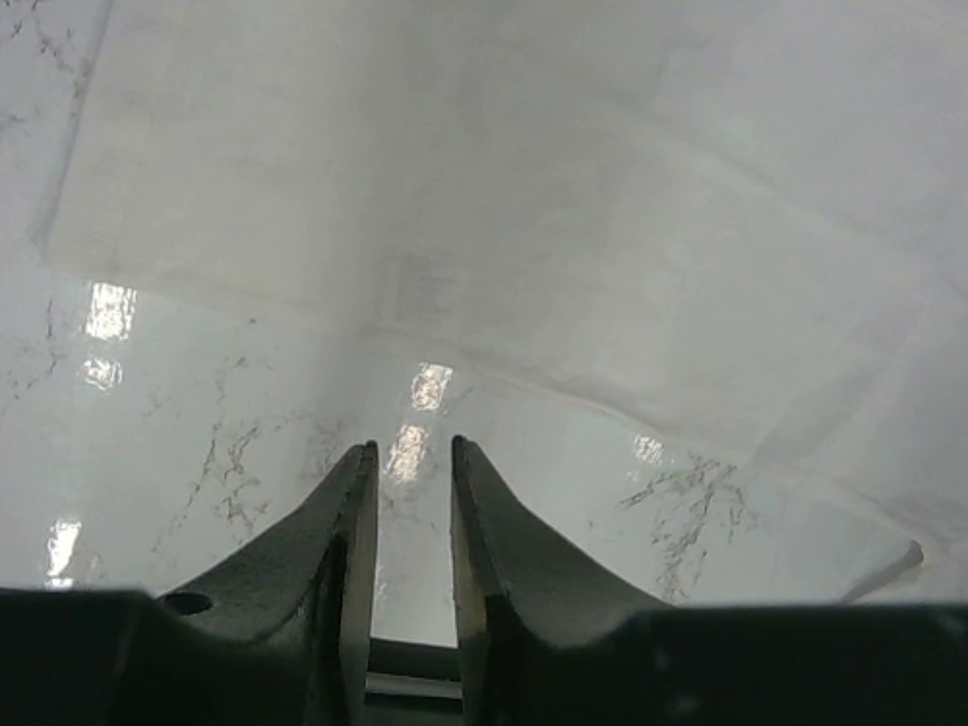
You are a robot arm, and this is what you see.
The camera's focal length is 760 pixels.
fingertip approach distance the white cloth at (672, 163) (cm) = 15
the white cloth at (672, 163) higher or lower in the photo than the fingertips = higher
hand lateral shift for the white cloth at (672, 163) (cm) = 9 to the right
